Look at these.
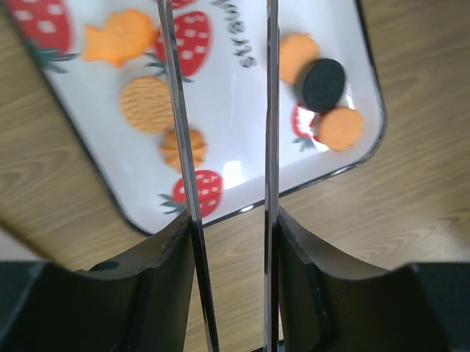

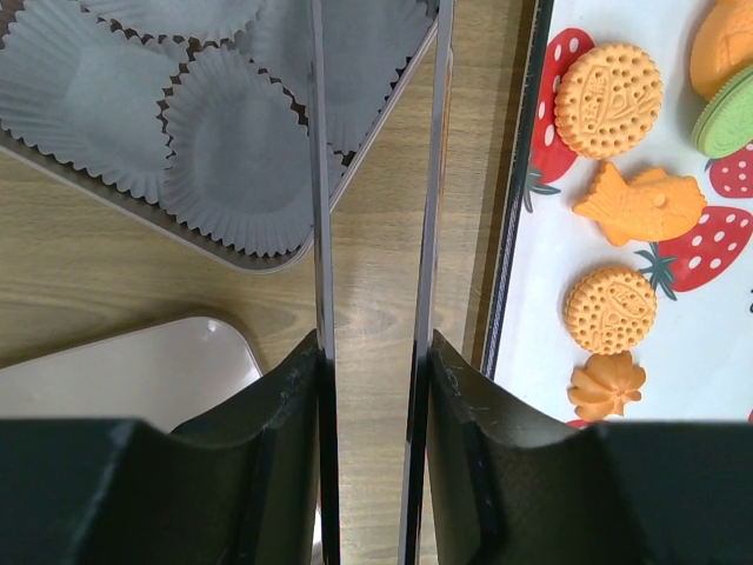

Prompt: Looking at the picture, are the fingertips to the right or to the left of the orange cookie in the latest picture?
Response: Left

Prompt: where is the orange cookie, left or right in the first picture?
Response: Left

